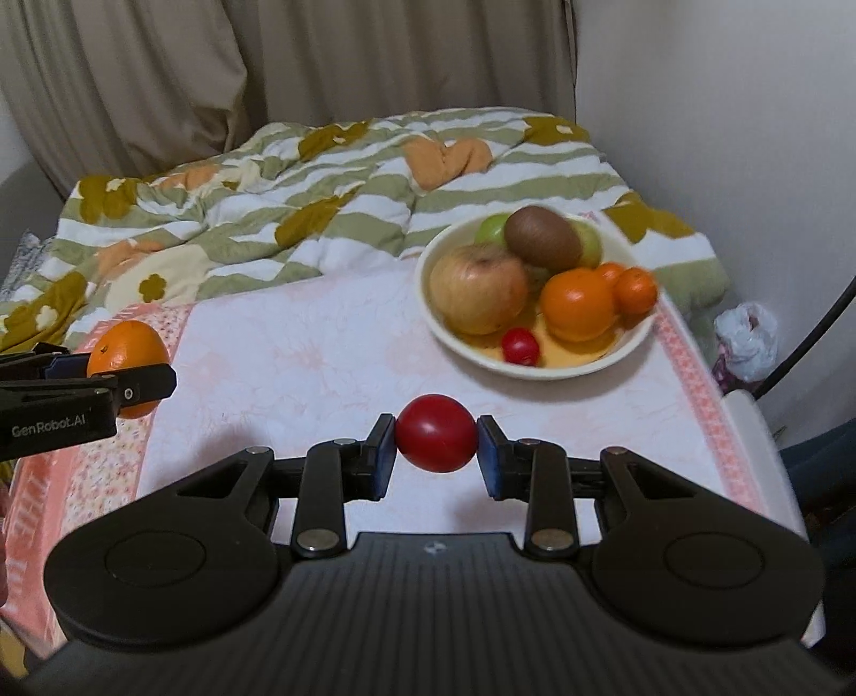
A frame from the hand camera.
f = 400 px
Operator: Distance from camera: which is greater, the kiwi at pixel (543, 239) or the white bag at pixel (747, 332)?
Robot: The white bag is the more distant one.
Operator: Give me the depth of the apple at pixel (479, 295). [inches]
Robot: 10.5 in, roughly.
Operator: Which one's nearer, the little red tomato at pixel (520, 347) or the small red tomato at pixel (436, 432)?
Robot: Pretty sure it's the small red tomato.
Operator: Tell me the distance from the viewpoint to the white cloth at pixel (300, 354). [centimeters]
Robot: 32.5 cm.
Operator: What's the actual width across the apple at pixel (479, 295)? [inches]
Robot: It's about 2.9 in across.
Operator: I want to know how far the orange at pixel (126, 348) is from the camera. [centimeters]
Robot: That's 15.9 cm.
